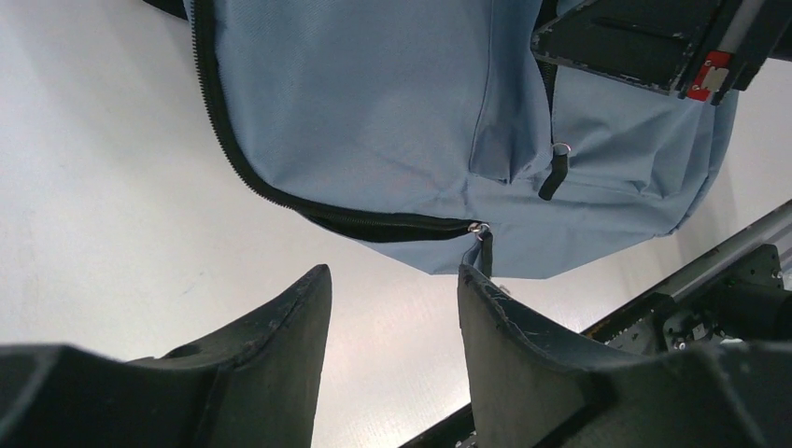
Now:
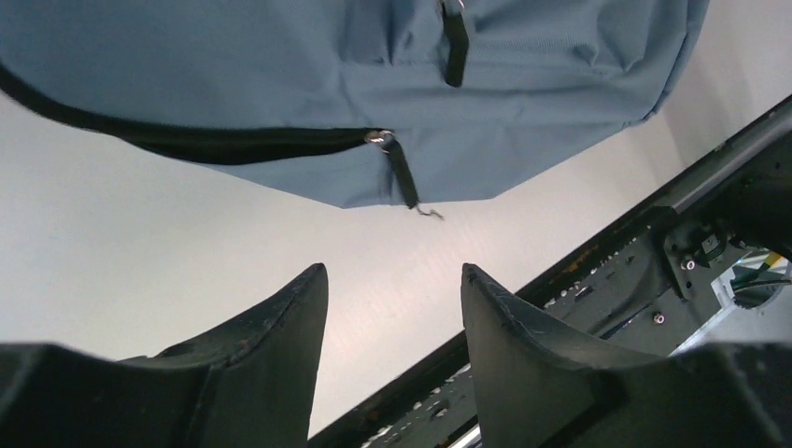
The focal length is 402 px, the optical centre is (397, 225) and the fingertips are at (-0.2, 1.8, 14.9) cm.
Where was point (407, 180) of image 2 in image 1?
[488, 260]
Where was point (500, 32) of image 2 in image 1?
[585, 167]
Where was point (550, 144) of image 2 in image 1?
[597, 243]
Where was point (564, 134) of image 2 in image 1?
[609, 237]
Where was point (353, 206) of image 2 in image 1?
[438, 274]
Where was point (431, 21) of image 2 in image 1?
[544, 157]
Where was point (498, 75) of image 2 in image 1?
[574, 193]
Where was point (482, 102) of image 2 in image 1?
[557, 209]
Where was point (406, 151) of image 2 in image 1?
[494, 239]
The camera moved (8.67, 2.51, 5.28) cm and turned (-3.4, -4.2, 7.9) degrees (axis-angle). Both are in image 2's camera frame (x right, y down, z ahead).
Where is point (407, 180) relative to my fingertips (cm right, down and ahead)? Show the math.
In image 1: (488, 260)
Lens distortion: small
With the camera's turn undone = (488, 260) rotated by (3.4, 4.2, -7.9) degrees = (522, 221)
Disparity in x = 522 − 407 = 115 px
Pixels from centre = 522 − 397 = 125 px
Depth = (focal length × move right − pixels from centre × move ahead) ÷ disparity = (402 × 8.67 − 125 × 5.28) ÷ 115 = (3485.34 − 660) ÷ 115 = 2825.34 ÷ 115 = 24.6 cm
Right of the camera = (x − centre x) × depth ÷ focal length = (407 − 397) × 24.6 ÷ 402 = 0.6 cm
Down from the camera = (y − centre y) × depth ÷ focal length = (180 − 225) × 24.6 ÷ 402 = -2.8 cm
Offset = (right, down, depth) − fingertips = (0.6, -2.8, 24.6) − (-0.2, 1.8, 14.9) = (0.8, -4.6, 9.7) cm
Is that point where the fingertips would close? no
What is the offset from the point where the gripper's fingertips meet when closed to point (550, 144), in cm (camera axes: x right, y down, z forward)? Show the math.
In image 1: (597, 243)
Lens distortion: small
With the camera's turn undone = (597, 243) rotated by (3.4, 4.2, -7.9) degrees = (634, 189)
Disparity in x = 634 − 550 = 84 px
Pixels from centre = 634 − 397 = 237 px
Depth = (focal length × move right − pixels from centre × move ahead) ÷ disparity = (402 × 8.67 − 237 × 5.28) ÷ 84 = (3485.34 − 1251.36) ÷ 84 = 2233.98 ÷ 84 = 26.6 cm
Right of the camera = (x − centre x) × depth ÷ focal length = (550 − 397) × 26.6 ÷ 402 = 10.1 cm
Down from the camera = (y − centre y) × depth ÷ focal length = (144 − 225) × 26.6 ÷ 402 = -5.4 cm
Offset = (right, down, depth) − fingertips = (10.1, -5.4, 26.6) − (-0.2, 1.8, 14.9) = (10.3, -7.2, 11.7) cm
Is that point where the fingertips would close? no
